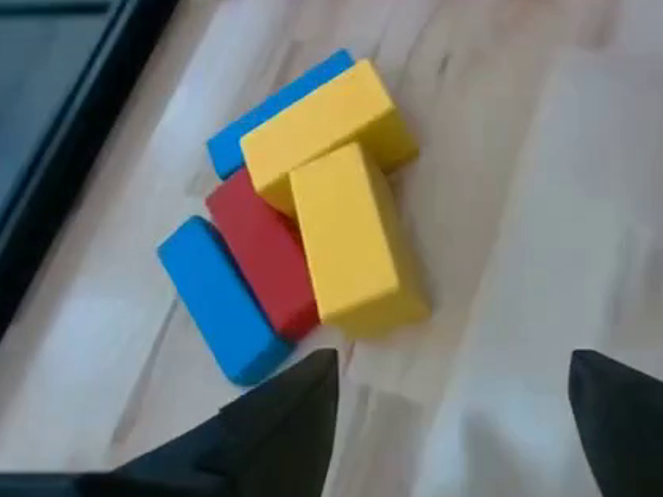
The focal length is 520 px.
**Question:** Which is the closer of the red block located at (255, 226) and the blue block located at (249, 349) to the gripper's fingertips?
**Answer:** blue block

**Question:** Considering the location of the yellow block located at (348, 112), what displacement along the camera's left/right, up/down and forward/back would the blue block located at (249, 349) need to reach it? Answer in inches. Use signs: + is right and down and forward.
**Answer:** +1.4, -3.5, +0.1

